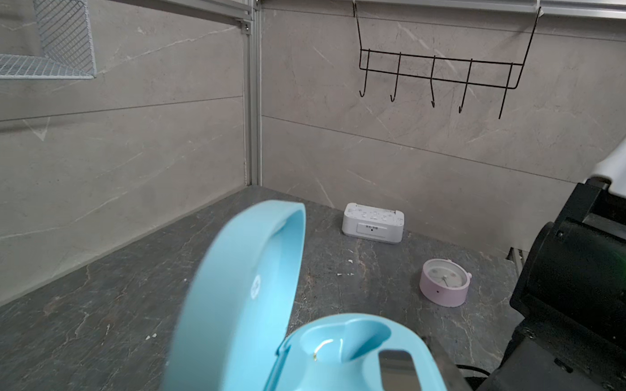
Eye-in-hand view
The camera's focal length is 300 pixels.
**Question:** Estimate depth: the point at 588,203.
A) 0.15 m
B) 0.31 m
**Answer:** A

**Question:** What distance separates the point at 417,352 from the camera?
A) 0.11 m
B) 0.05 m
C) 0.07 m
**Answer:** C

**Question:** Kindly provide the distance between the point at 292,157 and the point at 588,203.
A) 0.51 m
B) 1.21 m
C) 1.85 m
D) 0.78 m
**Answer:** D

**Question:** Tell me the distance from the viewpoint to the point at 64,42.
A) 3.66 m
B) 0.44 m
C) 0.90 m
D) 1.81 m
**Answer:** B

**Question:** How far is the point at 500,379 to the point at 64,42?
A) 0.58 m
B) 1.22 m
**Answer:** A

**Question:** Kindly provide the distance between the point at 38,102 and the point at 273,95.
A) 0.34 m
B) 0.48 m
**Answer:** B

